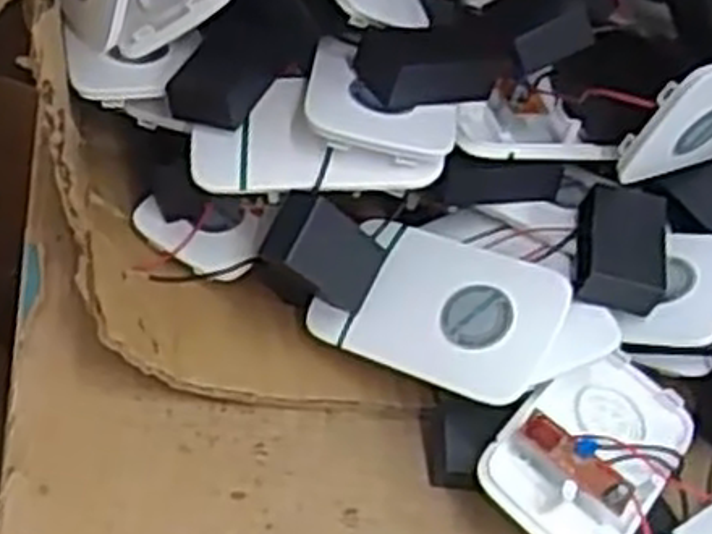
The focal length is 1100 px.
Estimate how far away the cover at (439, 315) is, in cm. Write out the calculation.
Endpoints: (310, 301), (541, 378)
True span ~ 9.4 cm
Span in pixels = sqrt((541 - 310)**2 + (378 - 301)**2) = 243 px
Depth = focal length * true span / span in pixels = 1100 * 9.4 / 243 = 42.6 cm
